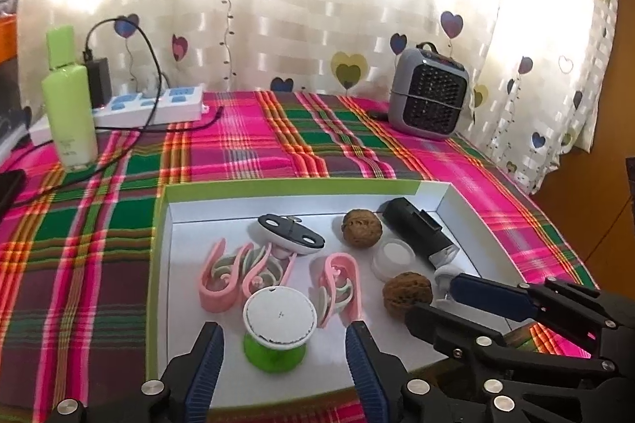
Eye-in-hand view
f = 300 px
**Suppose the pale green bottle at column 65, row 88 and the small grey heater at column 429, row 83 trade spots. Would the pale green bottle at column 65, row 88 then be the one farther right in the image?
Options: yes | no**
yes

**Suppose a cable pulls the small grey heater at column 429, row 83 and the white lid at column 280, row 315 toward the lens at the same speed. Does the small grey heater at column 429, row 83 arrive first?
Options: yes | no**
no

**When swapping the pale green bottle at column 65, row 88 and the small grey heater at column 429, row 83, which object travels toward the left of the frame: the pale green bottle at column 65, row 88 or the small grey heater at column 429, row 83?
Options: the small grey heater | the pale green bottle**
the small grey heater

